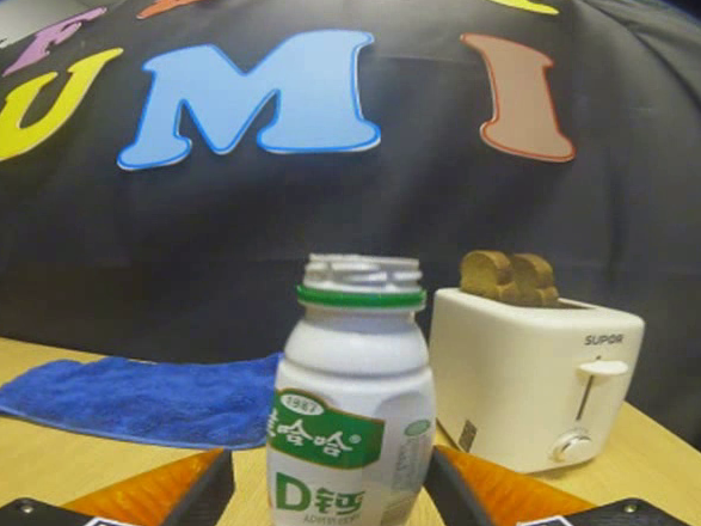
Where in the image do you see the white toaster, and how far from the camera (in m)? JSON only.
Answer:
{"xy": [535, 375], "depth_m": 0.219}

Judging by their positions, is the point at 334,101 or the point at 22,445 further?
the point at 334,101

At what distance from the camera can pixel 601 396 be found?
0.212 meters

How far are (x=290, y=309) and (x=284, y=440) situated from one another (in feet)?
1.054

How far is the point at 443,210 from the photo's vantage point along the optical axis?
41.7cm

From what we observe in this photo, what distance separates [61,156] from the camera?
41.7 cm

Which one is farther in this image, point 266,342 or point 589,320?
point 266,342

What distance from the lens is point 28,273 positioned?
1.450ft

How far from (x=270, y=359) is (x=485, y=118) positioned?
452mm

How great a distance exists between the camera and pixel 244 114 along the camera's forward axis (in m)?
0.411

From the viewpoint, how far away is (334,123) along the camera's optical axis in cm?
41.1

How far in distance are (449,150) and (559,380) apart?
0.319m

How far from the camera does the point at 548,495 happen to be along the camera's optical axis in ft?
0.266

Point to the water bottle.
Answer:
(350, 429)

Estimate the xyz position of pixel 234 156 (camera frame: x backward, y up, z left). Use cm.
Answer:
(-41.5, 15.8, 13.6)

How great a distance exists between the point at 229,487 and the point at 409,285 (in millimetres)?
115

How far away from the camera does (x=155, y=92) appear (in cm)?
40.7

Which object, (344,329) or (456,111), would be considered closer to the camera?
(344,329)

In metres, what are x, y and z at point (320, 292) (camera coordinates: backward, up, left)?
(-0.111, -0.010, 0.009)
